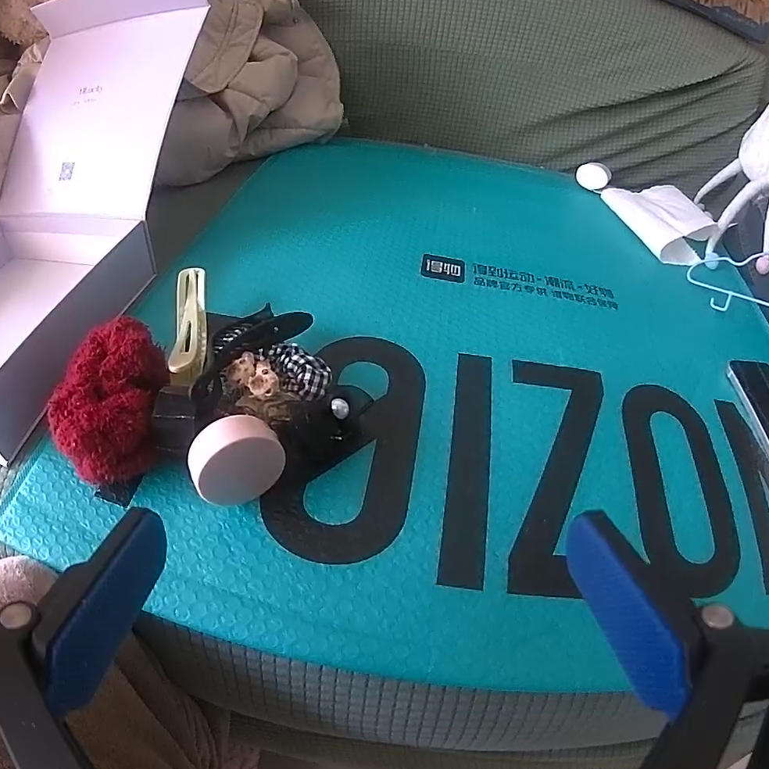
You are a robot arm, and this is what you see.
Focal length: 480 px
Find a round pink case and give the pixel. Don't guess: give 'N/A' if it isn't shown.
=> (237, 457)
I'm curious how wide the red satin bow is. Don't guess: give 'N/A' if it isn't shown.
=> N/A
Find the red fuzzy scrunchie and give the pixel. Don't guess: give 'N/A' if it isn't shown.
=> (106, 395)
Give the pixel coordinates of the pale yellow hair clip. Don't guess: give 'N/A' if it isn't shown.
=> (187, 317)
